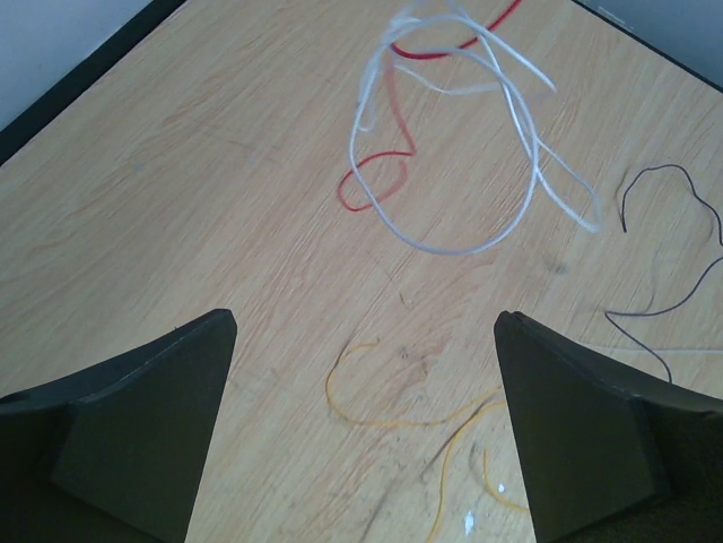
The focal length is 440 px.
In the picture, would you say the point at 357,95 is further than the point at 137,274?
Yes

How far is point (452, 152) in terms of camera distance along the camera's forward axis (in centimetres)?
41.3

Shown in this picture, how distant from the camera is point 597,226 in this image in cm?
41.3

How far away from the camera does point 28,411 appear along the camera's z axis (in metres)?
0.062

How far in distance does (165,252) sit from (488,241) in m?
0.270

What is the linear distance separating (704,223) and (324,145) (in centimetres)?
37.9

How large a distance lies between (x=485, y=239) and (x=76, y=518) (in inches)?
14.25

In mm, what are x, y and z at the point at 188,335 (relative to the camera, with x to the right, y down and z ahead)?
(-45, 16, 115)

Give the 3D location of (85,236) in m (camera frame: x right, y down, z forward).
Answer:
(-0.215, -0.028, 0.340)

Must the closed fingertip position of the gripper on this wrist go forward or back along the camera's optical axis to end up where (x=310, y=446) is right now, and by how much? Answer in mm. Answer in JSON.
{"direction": "forward", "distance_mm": 172}

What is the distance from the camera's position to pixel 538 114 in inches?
17.32

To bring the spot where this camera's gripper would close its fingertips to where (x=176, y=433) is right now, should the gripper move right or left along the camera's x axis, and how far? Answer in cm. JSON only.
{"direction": "left", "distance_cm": 3.8}

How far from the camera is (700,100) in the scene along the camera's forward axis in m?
0.479

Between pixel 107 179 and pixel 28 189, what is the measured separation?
0.190 feet

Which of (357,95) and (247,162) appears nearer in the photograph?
(247,162)

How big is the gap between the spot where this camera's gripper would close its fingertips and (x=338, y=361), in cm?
20.0

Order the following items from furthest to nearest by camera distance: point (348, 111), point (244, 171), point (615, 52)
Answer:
point (615, 52)
point (348, 111)
point (244, 171)

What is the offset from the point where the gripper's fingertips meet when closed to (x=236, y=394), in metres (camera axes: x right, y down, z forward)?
(-0.086, 0.071, 0.175)

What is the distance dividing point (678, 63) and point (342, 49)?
1.286 feet

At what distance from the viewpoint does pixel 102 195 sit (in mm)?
351

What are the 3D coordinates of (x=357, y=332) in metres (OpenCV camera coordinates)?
(-0.004, 0.047, 0.351)

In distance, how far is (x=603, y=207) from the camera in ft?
1.379

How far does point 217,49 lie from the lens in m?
0.406

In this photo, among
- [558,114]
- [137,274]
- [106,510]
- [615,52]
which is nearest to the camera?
[106,510]

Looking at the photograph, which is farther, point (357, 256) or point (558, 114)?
point (558, 114)

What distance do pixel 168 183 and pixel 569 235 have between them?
1.167 ft

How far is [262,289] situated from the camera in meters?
0.350
